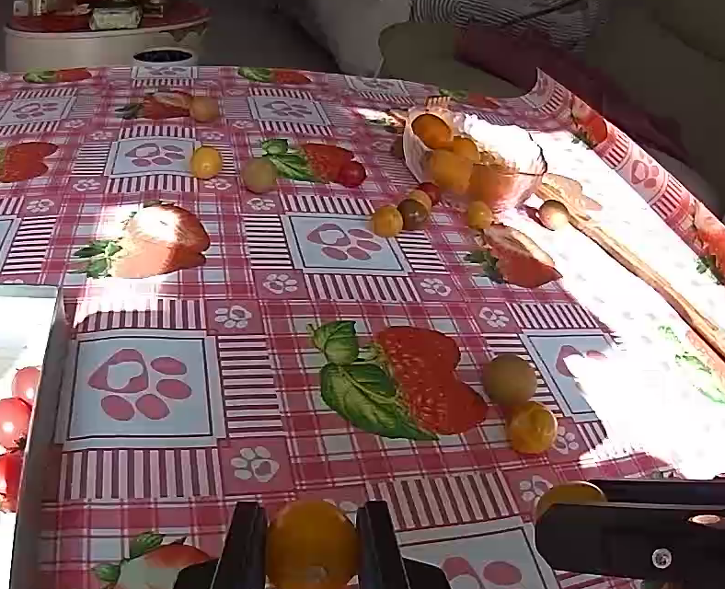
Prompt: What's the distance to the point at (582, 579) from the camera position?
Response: approx. 20.9 centimeters

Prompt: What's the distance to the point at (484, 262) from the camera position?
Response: approx. 39.0 centimeters

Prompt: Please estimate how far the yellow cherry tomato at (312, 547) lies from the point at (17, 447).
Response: approx. 14.8 centimeters

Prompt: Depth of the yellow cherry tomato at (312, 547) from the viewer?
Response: approx. 10.7 centimeters

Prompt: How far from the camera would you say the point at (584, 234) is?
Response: approx. 47.4 centimeters

